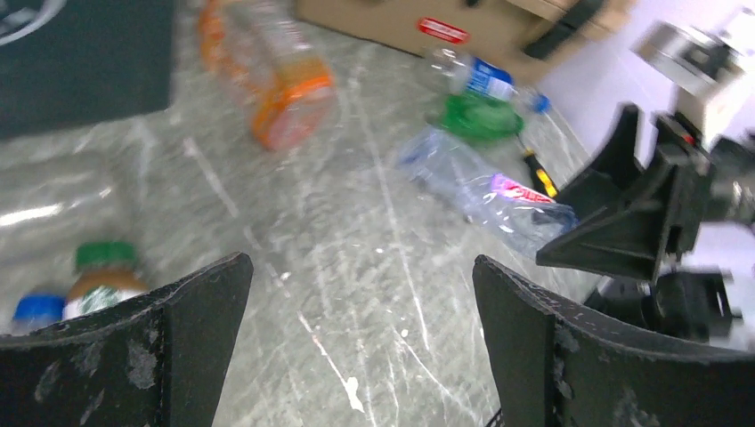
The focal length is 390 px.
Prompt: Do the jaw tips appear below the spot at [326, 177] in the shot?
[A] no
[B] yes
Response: [B]

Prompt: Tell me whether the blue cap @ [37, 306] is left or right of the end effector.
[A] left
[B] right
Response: [A]

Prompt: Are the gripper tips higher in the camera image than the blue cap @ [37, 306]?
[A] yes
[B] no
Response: [A]

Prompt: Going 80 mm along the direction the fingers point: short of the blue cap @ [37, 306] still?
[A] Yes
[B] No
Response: [B]

